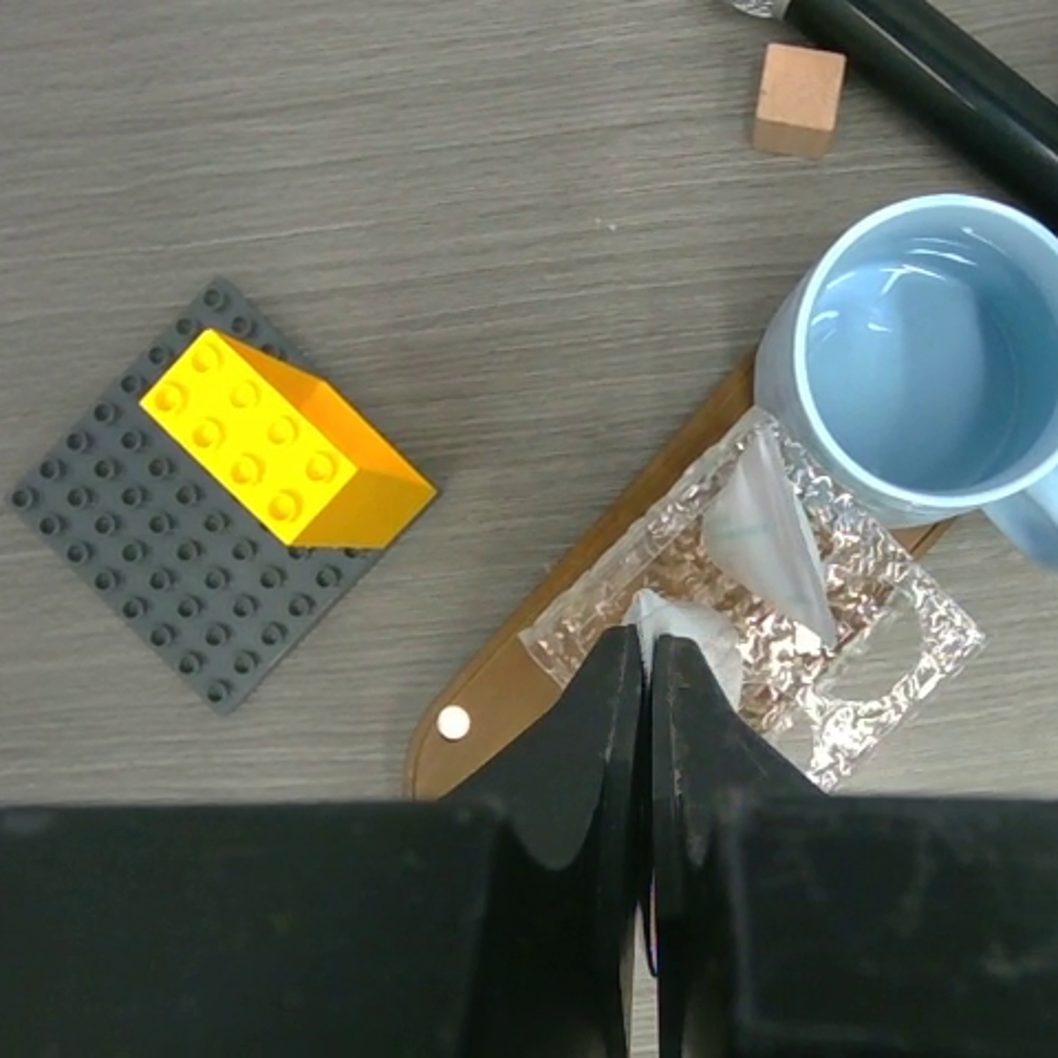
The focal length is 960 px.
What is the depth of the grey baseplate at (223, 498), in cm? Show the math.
Actual size ≈ 12.6 cm
Edge pixels: (112, 387), (330, 605)
Size in pixels = √((330 - 112)² + (605 - 387)²) = 308 px
Distance = focal length · actual size / size in pixels = 960 · 12.6 / 308 = 39.3 cm
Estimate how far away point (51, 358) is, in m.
0.396
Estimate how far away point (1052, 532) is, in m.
0.303
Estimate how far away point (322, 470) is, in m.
0.285
